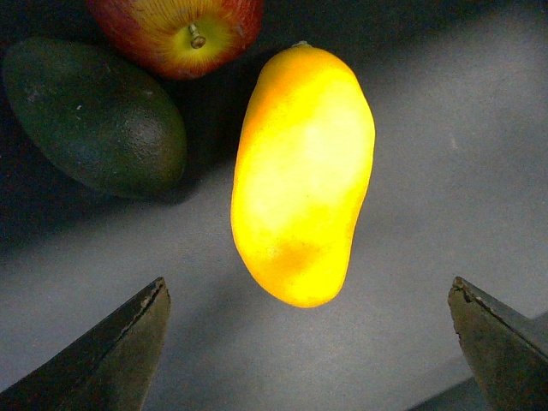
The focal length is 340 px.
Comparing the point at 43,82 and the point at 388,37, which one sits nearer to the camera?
the point at 43,82

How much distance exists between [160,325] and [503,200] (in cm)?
20.5

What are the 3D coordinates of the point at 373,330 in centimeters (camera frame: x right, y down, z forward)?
(5.8, 7.0, 19.7)

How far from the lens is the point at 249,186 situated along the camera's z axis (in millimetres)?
144

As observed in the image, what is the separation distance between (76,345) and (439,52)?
0.736 feet

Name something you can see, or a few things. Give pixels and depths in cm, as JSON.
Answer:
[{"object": "apple", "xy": [175, 30], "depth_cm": 14.0}, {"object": "mango", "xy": [302, 170], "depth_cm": 13.5}]

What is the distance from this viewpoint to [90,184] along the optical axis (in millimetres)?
151

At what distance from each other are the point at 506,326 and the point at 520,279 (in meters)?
0.159

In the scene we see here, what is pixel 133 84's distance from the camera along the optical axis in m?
0.145

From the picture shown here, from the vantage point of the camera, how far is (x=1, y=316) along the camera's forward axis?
0.180m

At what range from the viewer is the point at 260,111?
147mm

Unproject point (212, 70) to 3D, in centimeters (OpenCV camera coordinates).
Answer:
(-3.1, -6.9, 16.9)

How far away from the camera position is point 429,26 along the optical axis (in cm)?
19.9

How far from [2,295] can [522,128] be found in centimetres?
31.0

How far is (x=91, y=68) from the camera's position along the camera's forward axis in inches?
5.49

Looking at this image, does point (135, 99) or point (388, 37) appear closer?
point (135, 99)

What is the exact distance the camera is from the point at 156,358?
0.300ft

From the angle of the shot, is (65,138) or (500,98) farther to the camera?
(500,98)
